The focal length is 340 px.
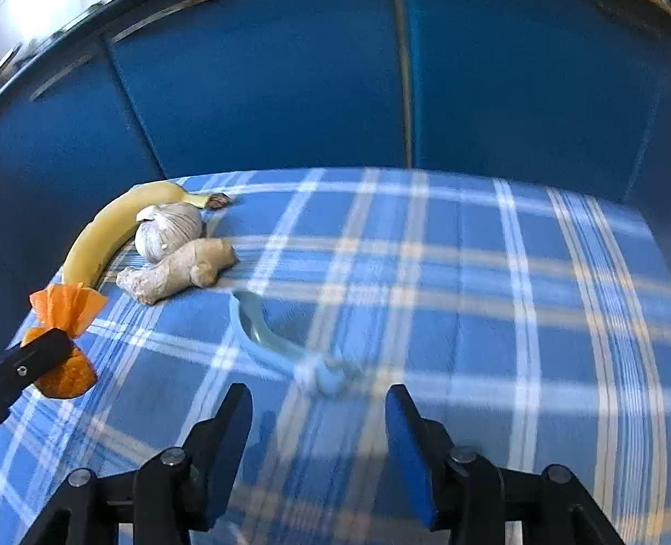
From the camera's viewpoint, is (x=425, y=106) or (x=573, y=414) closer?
(x=573, y=414)

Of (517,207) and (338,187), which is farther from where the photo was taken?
(338,187)

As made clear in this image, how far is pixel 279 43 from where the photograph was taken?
33.9cm

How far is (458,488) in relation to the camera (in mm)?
64

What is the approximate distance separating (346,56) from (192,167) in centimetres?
27.7

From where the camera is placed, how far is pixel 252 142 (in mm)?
441

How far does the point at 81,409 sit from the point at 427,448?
20.4cm

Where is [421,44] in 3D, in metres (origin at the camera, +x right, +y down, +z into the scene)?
(0.109, -0.288, 0.339)

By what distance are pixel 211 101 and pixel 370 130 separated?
221 millimetres

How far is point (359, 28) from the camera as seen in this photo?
1.071 ft

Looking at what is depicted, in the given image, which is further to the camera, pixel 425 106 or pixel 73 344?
pixel 425 106

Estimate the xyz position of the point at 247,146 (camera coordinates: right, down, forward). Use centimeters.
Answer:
(-12.4, -18.4, 44.6)

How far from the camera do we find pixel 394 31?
0.33 meters

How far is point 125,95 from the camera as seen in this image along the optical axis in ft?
1.18

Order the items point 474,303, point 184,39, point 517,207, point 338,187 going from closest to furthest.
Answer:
point 474,303 → point 517,207 → point 338,187 → point 184,39

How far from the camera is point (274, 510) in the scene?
0.367ft

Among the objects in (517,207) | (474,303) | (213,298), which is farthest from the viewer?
(517,207)

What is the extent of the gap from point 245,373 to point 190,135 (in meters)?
0.40

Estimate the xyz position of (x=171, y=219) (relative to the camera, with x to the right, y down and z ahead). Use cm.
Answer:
(-11.5, -4.0, 21.3)

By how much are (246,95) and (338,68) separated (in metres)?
0.12

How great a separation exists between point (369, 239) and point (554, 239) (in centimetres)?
12.9

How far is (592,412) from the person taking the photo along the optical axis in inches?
4.49

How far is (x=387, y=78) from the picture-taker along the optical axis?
1.237 ft
